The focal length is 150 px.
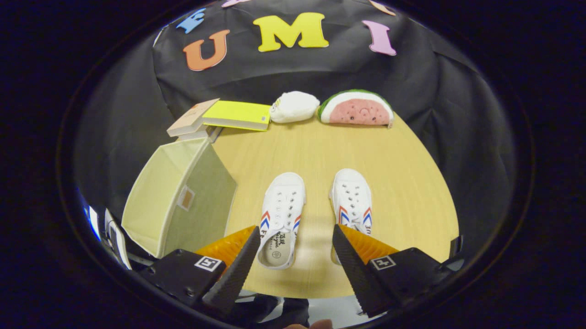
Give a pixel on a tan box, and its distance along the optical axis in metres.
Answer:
(192, 119), 0.440 metres

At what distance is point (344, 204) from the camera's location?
0.863 feet

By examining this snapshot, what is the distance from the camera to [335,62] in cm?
52.3

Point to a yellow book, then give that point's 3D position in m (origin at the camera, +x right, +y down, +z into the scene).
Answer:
(238, 114), at (-0.227, -0.236, 0.502)

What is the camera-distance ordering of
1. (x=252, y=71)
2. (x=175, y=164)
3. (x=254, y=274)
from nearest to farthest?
(x=254, y=274), (x=175, y=164), (x=252, y=71)

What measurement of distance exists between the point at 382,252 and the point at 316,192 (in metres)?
0.253

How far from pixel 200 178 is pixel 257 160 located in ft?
0.724

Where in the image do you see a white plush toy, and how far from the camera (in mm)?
(294, 106), 481 mm

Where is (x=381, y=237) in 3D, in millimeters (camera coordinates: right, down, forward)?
(171, 163, 232)

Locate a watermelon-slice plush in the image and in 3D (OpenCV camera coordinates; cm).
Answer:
(357,108), at (20.8, -23.5, 44.5)

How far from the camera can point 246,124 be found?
497 mm

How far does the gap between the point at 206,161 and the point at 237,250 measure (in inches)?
8.67

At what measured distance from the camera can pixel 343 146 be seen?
431mm

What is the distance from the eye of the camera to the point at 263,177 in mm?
381

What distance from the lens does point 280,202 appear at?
0.268m

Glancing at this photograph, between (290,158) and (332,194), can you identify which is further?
(290,158)

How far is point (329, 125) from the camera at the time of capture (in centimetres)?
52.3

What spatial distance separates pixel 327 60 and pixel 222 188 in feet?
2.495

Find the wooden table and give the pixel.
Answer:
(320,151)

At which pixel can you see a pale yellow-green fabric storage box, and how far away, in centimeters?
(178, 196), 16.7 centimeters

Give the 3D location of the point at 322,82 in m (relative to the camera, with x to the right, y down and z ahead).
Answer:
(0.131, -0.498, 0.626)

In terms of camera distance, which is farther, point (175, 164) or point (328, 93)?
point (328, 93)

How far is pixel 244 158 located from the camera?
44.6 cm
